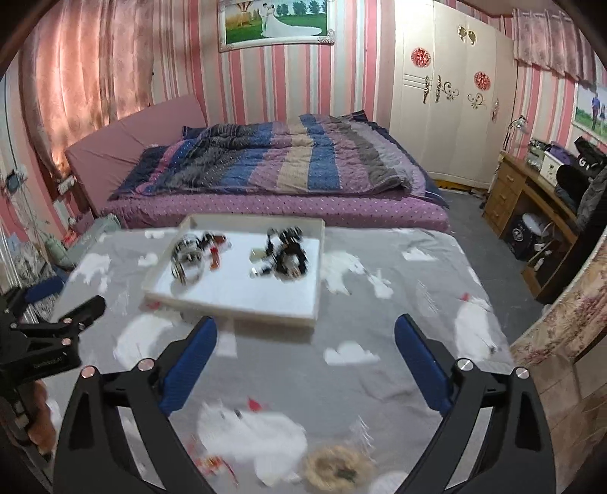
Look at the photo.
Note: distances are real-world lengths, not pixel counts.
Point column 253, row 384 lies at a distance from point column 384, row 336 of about 21 centimetres.
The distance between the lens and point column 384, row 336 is 34 centimetres.
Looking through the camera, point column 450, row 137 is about 193 centimetres away.
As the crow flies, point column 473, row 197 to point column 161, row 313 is 304 centimetres.
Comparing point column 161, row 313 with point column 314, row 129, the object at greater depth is point column 314, row 129.
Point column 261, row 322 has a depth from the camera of 36 centimetres.
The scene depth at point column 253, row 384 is 28 centimetres.
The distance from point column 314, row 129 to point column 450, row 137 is 148 centimetres.
